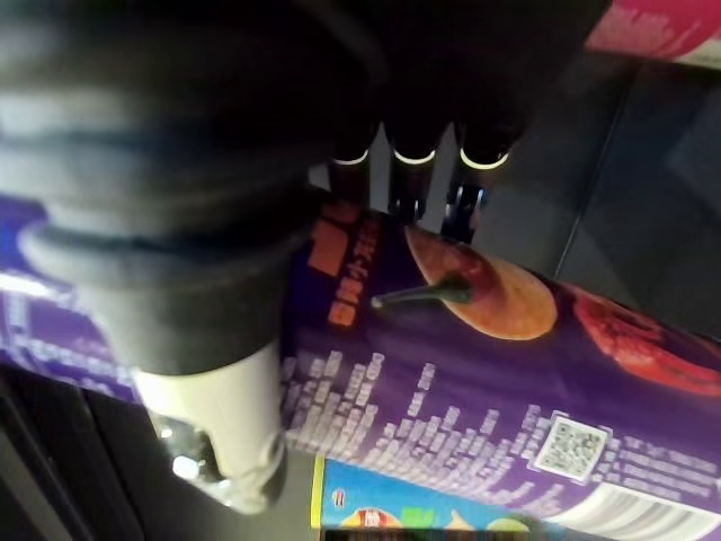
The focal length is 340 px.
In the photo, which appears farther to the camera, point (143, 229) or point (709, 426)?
point (709, 426)

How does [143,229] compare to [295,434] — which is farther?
[295,434]

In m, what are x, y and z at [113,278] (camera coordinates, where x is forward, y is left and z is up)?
(0.048, 0.034, 0.001)

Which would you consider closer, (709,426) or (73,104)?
(73,104)

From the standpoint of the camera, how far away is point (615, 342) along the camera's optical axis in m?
0.097

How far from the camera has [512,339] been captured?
91 mm

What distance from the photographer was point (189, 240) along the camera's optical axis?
48 mm

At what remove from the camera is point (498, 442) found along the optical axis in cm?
8.8

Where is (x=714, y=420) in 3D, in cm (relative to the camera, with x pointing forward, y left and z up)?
(9.1, -9.9, -3.8)

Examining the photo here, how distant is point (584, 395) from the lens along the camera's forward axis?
8.9 cm

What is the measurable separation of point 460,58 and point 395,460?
0.094 metres

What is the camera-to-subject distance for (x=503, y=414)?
0.284ft

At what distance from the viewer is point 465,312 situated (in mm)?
91

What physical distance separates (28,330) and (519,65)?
0.124 meters

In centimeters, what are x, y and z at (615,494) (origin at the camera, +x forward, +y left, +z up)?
(9.0, -7.0, -5.6)

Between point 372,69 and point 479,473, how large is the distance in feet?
0.321

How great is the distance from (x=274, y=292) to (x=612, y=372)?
3.66 inches

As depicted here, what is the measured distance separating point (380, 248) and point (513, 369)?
4.7 cm

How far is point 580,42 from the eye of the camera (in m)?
0.063

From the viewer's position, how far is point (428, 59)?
0.065m
